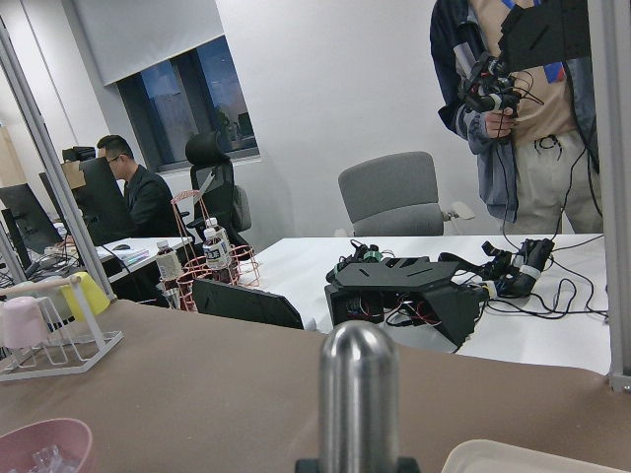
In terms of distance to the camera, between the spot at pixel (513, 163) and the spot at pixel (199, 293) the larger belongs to the spot at pixel (513, 163).
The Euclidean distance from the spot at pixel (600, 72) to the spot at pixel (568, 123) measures 1.00 m.
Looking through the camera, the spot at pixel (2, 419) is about 0.79 m away.
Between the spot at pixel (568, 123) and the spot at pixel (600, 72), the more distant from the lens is the spot at pixel (568, 123).
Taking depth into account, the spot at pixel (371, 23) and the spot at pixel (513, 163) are 1.37 m apart.
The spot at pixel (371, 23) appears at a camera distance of 2.39 m.
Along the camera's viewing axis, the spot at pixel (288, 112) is 2.89 m out.
